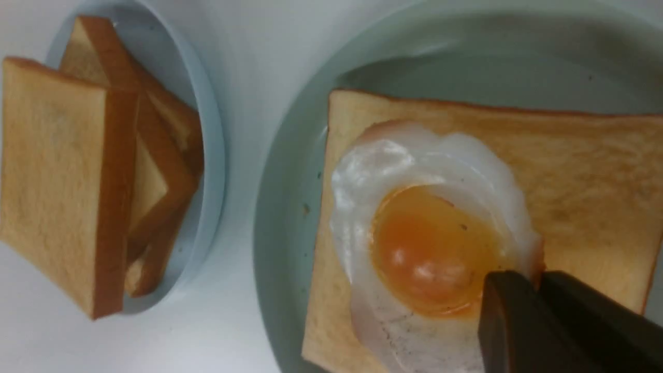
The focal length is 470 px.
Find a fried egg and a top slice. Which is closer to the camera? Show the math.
Fried egg: at (431, 226), depth ~ 12.6 cm
Top slice: at (68, 117), depth ~ 24.8 cm
Depths: 12.6 < 24.8
Answer: fried egg
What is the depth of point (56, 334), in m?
0.430
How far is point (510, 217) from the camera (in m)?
0.119
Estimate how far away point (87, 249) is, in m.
0.248
